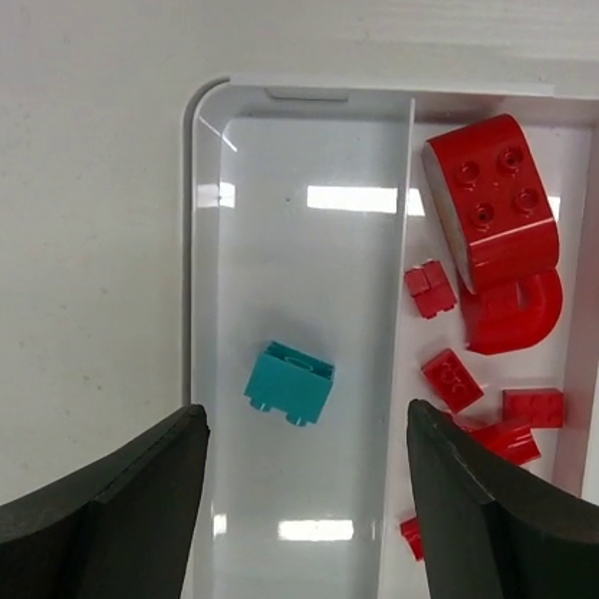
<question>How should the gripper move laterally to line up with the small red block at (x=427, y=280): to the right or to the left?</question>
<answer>right</answer>
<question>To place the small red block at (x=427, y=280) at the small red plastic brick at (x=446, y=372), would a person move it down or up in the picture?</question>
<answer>down</answer>
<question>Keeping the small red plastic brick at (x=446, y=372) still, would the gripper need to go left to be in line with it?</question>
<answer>no</answer>
